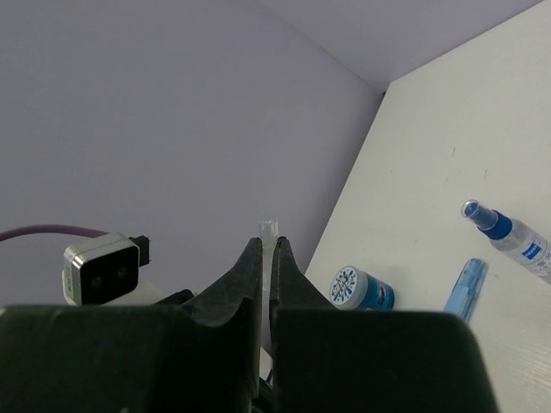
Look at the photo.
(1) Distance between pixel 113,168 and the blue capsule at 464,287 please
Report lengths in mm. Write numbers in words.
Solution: Six hundred twenty-seven millimetres
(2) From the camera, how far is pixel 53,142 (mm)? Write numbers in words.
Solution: Six hundred thirty-five millimetres
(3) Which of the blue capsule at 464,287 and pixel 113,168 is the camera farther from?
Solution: Pixel 113,168
